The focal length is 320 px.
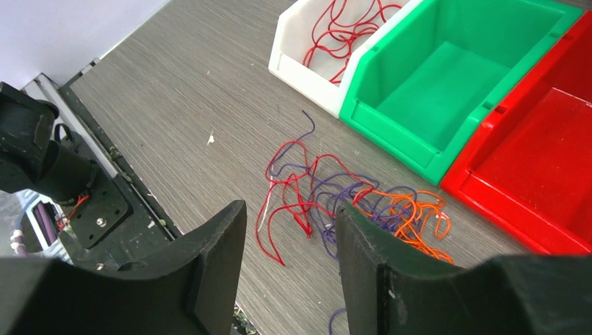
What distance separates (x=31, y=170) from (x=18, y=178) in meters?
0.01

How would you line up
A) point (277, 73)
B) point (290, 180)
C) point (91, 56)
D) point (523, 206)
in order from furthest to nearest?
point (91, 56) > point (277, 73) > point (290, 180) > point (523, 206)

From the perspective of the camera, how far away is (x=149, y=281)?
2.00 inches

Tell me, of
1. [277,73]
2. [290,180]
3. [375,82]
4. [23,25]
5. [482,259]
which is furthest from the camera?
[23,25]

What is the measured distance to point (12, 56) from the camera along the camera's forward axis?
1.784 feet

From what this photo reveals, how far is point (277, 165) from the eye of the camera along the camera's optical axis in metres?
0.36

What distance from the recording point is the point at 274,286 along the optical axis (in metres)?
0.30

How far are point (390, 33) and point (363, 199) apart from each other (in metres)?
0.16

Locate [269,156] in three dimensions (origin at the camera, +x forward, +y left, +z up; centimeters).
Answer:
(37.1, 3.0, 1.3)

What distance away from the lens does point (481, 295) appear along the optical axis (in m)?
0.04

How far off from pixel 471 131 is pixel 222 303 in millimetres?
228

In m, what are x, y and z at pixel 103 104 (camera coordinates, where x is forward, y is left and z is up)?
(0.499, 0.304, 0.100)

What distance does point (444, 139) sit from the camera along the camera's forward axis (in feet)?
1.06

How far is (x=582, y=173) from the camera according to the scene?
0.903ft

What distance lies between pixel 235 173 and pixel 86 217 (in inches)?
7.72

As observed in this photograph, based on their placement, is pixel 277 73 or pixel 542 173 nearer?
pixel 542 173

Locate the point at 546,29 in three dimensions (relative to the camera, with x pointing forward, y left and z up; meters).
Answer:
(0.282, -0.223, 0.124)

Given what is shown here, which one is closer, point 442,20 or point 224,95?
point 442,20

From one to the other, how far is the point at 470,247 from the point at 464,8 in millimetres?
242

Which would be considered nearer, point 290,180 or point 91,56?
point 290,180

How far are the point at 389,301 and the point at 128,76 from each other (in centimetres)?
56.6

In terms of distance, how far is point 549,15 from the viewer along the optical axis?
273 millimetres

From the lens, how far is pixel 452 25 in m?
0.35
